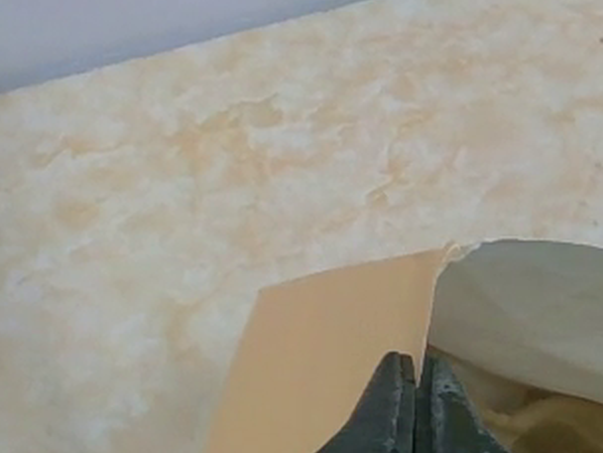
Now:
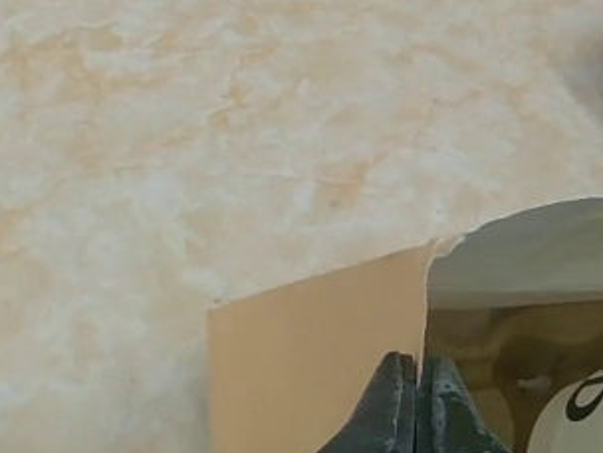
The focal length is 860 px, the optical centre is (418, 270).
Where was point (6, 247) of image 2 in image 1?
[180, 345]
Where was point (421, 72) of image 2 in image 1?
[583, 132]
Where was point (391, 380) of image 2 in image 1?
on the gripper
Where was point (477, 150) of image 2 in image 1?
out of view
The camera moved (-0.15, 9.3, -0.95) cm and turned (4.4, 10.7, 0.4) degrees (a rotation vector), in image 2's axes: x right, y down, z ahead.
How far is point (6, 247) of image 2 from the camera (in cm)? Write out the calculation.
In image 1: (180, 345)
Lens distortion: small
Without the rotation = (180, 345) rotated by (-4.4, -10.7, -0.4) degrees = (-7, 423)
Parallax in y = 423 - 247 = 176 px
Pixels from centre = 423 - 270 = 153 px
Depth = (focal length * move down - pixels from centre * move ahead) / parallax = (860 * 9.3 - 153 * (-0.95)) / 176 = (7998 - (-145.35)) / 176 = 8143.35 / 176 = 46.3 cm
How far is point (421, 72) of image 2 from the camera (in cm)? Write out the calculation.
In image 1: (583, 132)
Lens distortion: small
Without the rotation = (583, 132) rotated by (-4.4, -10.7, -0.4) degrees = (419, 201)
Parallax in y = 201 - 72 = 129 px
Pixels from centre = 201 - 270 = -69 px
Depth = (focal length * move down - pixels from centre * move ahead) / parallax = (860 * 9.3 - (-69) * (-0.95)) / 129 = (7998 - 65.55) / 129 = 7932.45 / 129 = 61.5 cm
